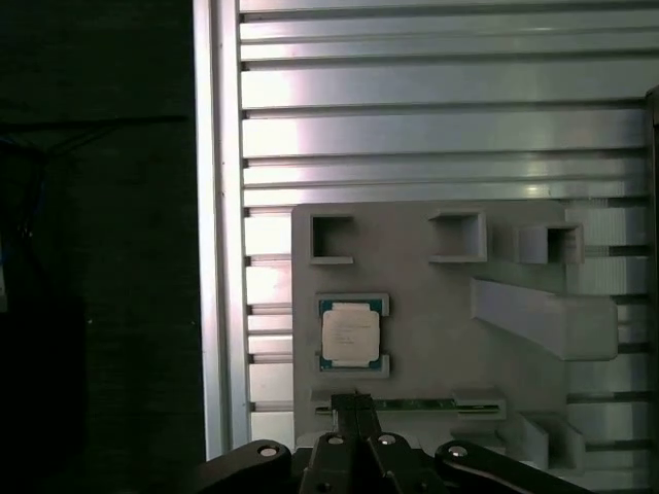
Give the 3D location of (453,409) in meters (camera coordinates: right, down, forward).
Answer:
(0.094, 0.118, 0.304)

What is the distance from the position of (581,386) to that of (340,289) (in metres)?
0.212

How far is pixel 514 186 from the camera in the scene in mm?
330

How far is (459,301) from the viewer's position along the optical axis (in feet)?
1.063

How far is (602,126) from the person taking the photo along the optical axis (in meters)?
0.328

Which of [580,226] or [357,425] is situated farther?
[580,226]

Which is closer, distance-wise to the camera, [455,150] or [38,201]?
[455,150]

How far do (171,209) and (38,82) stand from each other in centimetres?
54.5

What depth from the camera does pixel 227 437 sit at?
0.337 metres

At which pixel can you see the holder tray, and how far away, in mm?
[432, 298], 325 mm

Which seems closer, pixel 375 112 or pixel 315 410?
pixel 315 410

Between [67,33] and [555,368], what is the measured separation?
58.13 inches

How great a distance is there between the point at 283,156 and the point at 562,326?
0.770 feet

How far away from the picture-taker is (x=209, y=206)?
13.09 inches

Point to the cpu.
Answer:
[350, 336]

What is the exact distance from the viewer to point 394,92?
1.086ft

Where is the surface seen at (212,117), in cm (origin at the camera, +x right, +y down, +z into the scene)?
(-9.4, -10.9, 33.2)

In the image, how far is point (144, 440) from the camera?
3.877ft

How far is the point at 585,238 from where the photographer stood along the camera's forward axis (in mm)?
329
